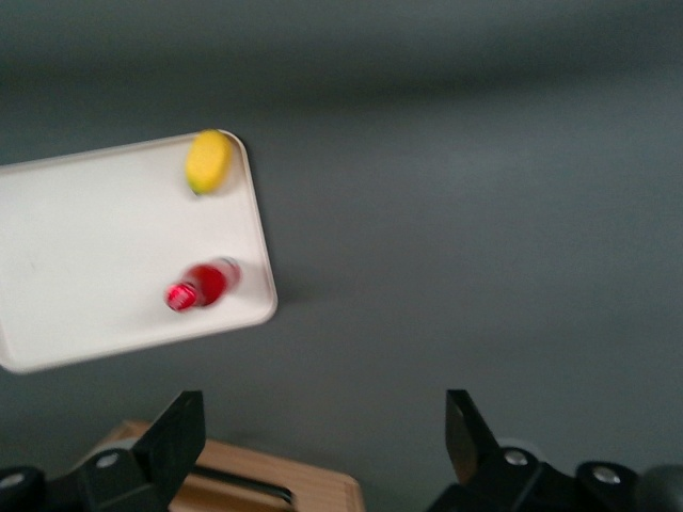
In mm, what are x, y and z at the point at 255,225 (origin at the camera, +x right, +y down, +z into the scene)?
(-126, -43, 574)

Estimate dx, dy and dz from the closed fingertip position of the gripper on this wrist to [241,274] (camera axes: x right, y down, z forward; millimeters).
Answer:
(-137, -28, 423)

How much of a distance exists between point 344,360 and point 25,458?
0.465 metres

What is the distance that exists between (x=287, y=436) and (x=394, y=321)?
0.232 m

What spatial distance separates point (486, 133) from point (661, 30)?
1.013ft

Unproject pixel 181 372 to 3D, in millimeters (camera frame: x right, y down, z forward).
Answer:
(-233, 165, 581)

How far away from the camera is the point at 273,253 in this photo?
1.904ft

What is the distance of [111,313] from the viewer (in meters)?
0.565

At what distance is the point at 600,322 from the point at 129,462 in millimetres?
701

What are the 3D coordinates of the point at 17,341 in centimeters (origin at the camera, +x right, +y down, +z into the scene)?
(-44.9, 11.7, 55.6)

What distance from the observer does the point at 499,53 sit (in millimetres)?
586

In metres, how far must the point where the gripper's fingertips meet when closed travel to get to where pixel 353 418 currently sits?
0.494

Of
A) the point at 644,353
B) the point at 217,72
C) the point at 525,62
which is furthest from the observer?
the point at 644,353

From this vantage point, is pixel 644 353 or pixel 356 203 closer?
pixel 356 203

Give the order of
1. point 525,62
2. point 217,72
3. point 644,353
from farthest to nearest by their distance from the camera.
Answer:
point 644,353, point 525,62, point 217,72

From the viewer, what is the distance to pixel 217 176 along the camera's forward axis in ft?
1.724

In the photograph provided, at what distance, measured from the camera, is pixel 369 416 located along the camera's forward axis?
613 millimetres

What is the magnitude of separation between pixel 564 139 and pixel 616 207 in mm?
135

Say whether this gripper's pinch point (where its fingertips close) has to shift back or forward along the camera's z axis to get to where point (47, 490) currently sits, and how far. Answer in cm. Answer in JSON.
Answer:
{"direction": "back", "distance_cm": 5.7}

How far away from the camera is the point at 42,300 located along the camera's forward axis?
55.5cm

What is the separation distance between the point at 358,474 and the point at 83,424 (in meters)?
0.401

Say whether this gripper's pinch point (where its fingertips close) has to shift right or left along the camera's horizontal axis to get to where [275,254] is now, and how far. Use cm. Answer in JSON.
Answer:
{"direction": "left", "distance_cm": 9.0}

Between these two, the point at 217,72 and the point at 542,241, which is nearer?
the point at 217,72

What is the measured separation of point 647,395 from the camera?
65.4cm

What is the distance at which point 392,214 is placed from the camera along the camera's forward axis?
23.29 inches

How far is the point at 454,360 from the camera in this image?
24.36 inches
